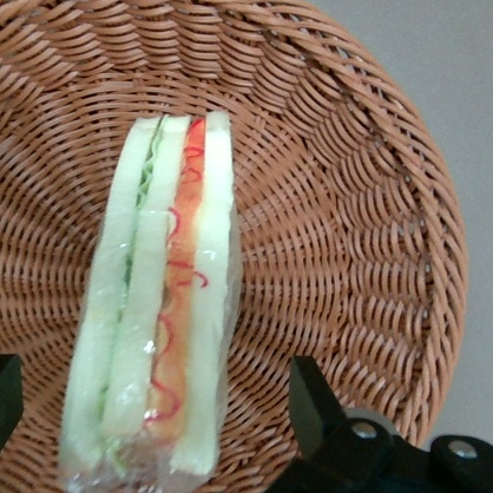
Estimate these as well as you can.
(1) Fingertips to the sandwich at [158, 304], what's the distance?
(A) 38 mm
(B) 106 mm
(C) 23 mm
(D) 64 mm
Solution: C
